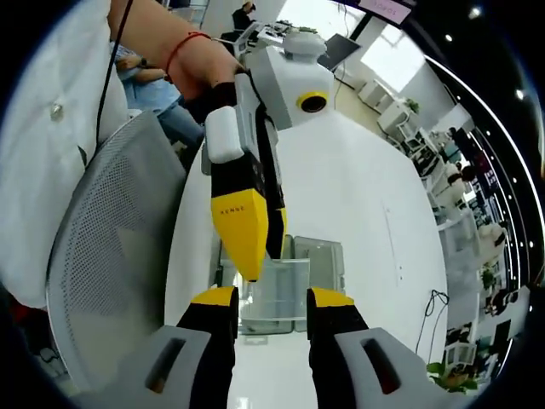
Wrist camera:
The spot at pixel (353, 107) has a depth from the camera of 296.5 centimeters.
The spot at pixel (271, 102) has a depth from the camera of 12.4 centimeters.
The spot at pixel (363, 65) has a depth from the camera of 303.6 centimeters.
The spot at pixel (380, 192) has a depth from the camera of 54.0 centimeters.
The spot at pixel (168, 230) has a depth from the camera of 27.5 centimeters.
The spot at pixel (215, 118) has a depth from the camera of 9.0 centimeters.
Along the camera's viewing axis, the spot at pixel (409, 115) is 236.2 centimeters out.
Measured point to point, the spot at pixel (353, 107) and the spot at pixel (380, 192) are 337.0 centimeters apart.
